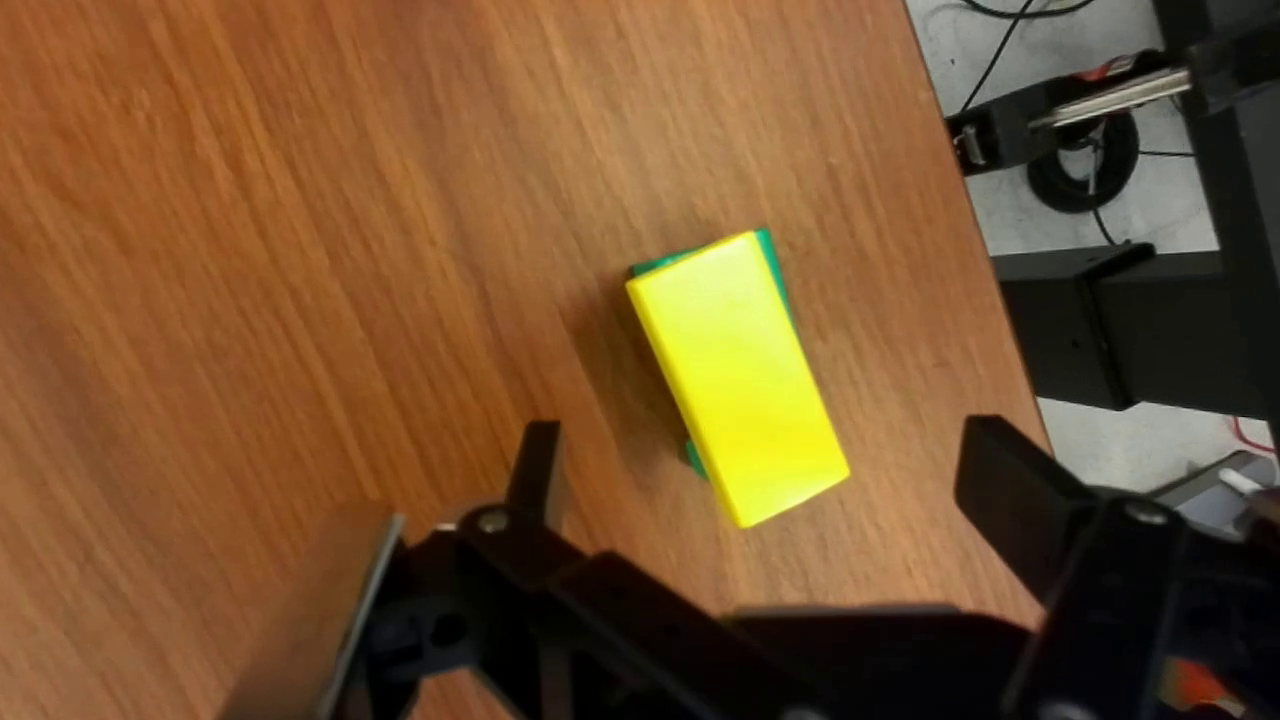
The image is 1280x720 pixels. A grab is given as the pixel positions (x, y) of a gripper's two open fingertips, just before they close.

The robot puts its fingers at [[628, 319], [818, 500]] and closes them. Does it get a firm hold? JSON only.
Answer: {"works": false, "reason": "finger_hits_object"}

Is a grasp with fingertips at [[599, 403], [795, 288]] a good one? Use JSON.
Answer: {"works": true}

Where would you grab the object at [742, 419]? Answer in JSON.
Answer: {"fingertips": [[615, 414], [800, 328]]}

